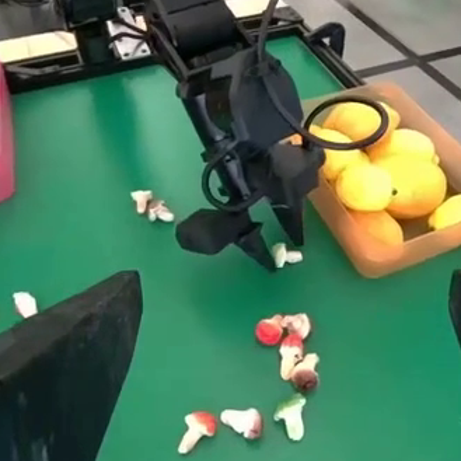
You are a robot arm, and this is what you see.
To line up with the yellow oval fruit near [363, 187], the gripper must shift right.
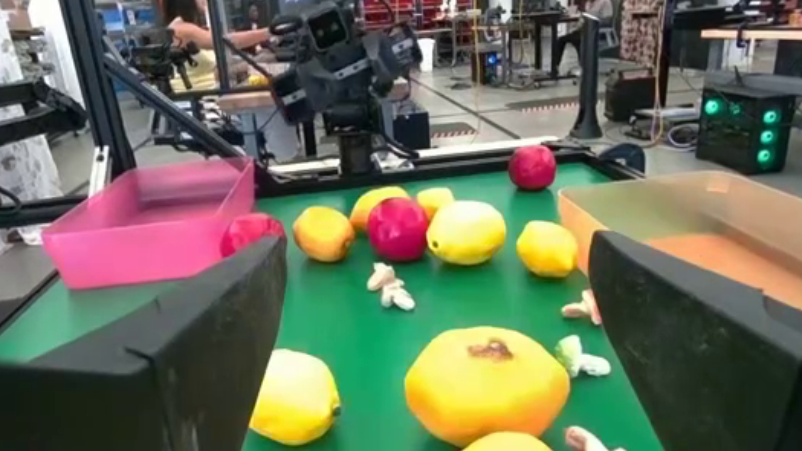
To line up with the yellow oval toy lemon near [468, 228], the gripper must shift right.
